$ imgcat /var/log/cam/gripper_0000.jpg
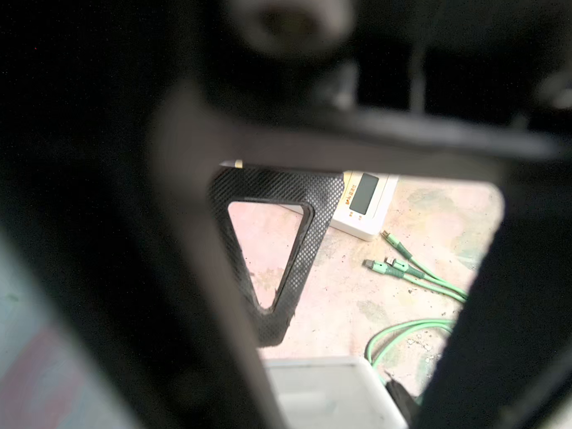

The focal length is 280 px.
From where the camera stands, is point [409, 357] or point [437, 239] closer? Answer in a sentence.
Point [409, 357] is nearer the lens.
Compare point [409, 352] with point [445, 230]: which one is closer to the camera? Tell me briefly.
Point [409, 352], it seems.
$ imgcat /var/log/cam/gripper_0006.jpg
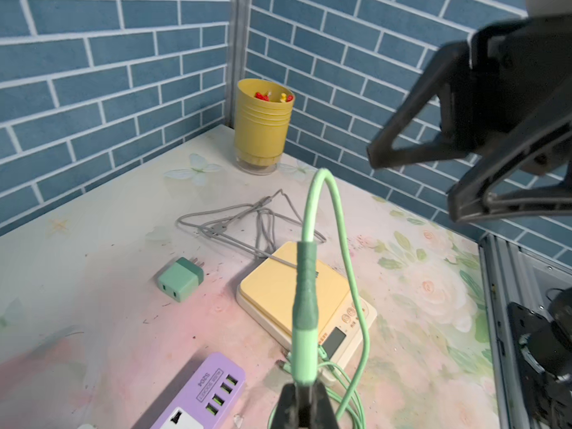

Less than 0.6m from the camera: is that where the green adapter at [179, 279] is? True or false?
True
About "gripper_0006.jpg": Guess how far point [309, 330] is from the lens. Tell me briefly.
Depth: 0.085m.
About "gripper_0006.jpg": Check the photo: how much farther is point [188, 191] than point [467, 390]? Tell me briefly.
Estimated 0.178m.
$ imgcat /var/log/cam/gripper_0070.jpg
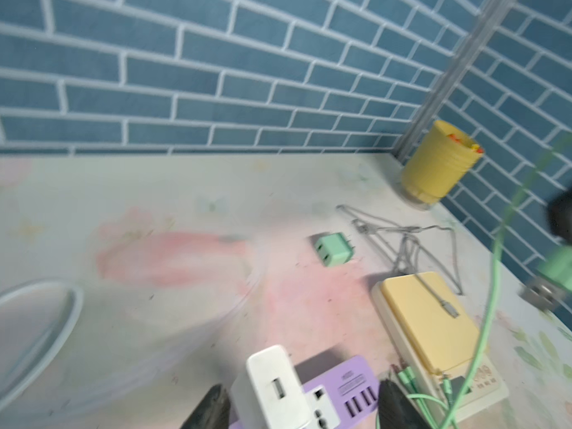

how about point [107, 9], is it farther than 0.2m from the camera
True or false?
True
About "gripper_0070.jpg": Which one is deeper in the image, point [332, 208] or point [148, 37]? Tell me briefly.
Probably point [332, 208].
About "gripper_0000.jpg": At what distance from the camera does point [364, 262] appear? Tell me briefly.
0.280m or so.
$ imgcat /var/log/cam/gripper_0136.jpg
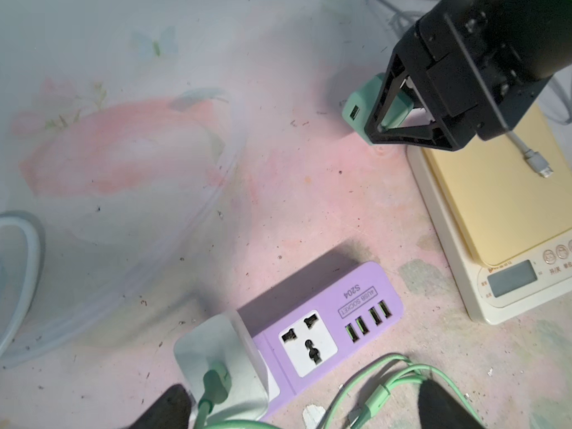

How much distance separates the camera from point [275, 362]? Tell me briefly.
Around 0.197m.
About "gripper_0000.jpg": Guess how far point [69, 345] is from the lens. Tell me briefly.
Roughly 0.273m from the viewpoint.
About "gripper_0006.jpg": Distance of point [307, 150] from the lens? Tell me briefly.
About 0.770m from the camera.
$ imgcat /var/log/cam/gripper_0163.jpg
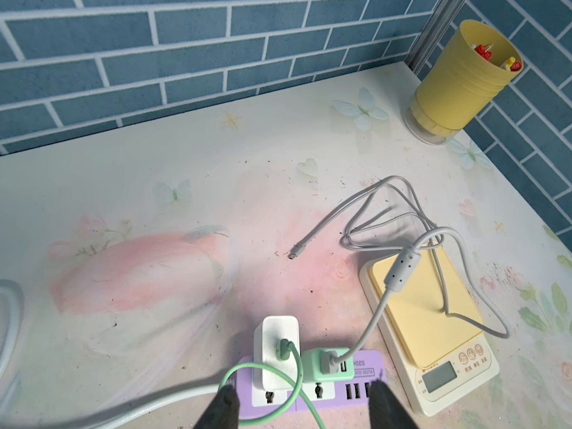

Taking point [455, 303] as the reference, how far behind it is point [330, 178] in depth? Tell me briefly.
Roughly 0.091m.
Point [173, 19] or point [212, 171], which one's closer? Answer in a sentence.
It's point [173, 19].
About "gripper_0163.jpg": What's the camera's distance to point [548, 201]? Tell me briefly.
0.538m or so.
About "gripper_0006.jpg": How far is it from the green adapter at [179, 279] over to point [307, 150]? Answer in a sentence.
I'd say 0.502m.
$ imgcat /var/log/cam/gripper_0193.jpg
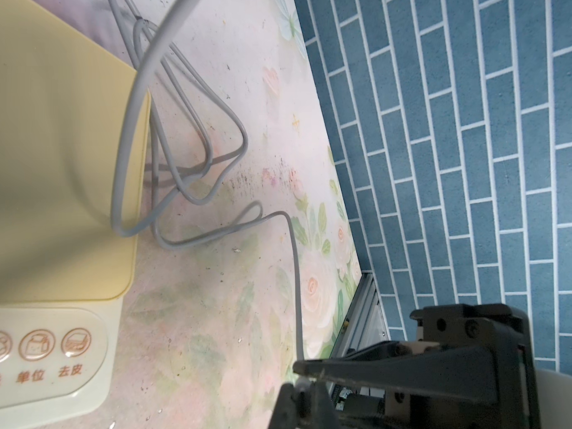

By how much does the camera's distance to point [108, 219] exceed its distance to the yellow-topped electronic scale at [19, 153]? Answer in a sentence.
It's 0.023m deeper.
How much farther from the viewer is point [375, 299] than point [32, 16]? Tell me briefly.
by 0.498m
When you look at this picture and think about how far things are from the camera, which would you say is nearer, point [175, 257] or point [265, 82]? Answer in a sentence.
It looks like point [175, 257] is nearer.
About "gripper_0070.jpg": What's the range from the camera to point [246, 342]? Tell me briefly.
Depth: 0.290m.
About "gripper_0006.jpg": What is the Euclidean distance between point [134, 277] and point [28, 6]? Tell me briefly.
Around 0.320m.
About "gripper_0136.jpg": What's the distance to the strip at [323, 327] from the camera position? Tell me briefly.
Looks like 0.204m.
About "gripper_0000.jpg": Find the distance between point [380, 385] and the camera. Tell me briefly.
Roughly 0.071m from the viewpoint.
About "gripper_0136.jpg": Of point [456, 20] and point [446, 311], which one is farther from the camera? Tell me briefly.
Point [446, 311], I'd say.
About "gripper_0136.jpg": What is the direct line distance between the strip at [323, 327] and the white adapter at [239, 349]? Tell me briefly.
Just about 0.079m.
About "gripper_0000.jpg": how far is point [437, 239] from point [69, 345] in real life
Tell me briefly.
Looks like 0.375m.
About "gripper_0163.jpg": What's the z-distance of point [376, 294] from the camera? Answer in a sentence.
It's roughly 0.339m from the lens.
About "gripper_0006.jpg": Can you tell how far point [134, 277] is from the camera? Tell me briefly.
Estimated at 0.397m.
